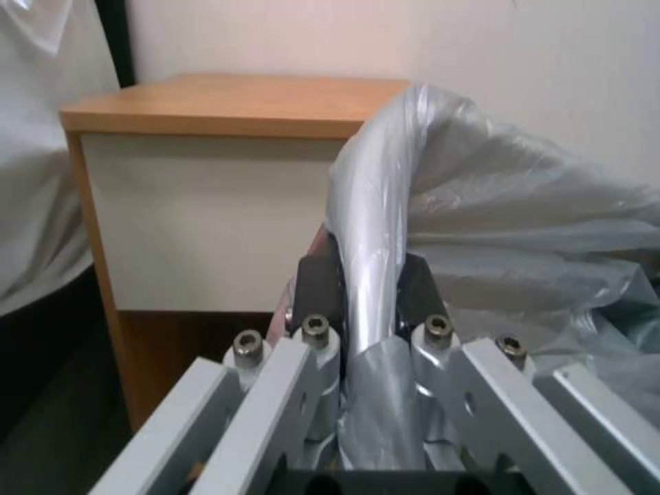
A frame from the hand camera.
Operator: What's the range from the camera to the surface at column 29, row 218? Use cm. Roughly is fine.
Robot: 33 centimeters
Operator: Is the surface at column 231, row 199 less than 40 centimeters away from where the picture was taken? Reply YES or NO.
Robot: YES
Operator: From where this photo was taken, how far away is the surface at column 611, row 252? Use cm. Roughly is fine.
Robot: 16 centimeters
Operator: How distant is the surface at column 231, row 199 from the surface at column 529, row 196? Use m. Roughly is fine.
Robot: 0.25 meters
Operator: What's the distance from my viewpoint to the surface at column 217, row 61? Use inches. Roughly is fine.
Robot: 24 inches
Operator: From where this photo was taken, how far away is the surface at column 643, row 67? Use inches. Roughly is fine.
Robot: 23 inches
